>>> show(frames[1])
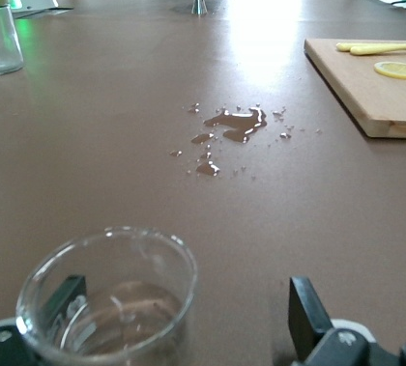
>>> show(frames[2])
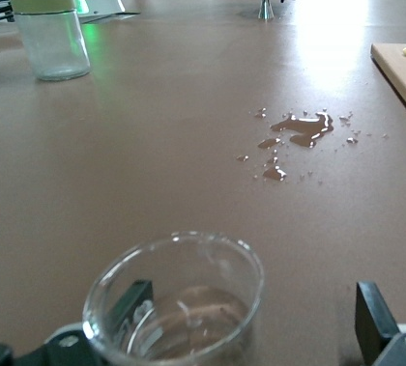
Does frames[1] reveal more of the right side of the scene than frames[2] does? yes
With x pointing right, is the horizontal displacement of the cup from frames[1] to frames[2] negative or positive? positive
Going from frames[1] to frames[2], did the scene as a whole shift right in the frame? yes
